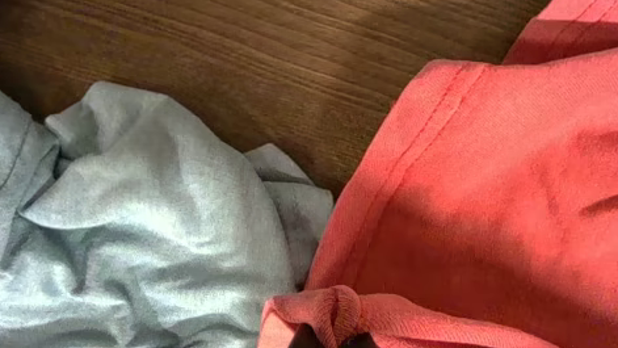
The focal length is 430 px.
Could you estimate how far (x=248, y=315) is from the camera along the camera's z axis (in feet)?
0.509

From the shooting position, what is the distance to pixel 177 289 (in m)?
0.164

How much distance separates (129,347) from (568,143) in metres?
0.178

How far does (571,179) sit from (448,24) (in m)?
0.076

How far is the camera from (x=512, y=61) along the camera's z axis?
0.157 m

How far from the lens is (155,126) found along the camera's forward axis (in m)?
0.163

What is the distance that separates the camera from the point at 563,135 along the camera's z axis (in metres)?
0.146

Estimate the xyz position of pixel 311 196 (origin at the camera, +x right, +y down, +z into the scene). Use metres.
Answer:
(0.001, 0.009, 0.163)

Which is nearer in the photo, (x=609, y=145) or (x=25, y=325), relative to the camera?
(x=609, y=145)

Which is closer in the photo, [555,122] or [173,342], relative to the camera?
[555,122]

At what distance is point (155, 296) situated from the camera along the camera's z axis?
0.166 m

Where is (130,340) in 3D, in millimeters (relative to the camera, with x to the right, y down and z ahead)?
(-67, 63, 162)

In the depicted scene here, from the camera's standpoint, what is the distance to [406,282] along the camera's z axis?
155mm

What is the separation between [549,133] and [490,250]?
0.047m

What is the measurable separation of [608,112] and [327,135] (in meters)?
0.101

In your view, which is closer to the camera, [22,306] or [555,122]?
[555,122]

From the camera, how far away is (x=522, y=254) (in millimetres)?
150

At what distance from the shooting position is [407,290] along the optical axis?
0.155m

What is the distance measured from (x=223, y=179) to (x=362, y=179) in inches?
2.01

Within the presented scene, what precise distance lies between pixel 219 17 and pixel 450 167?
0.108 meters

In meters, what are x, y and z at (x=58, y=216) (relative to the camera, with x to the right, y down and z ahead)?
(-0.090, 0.015, 0.159)
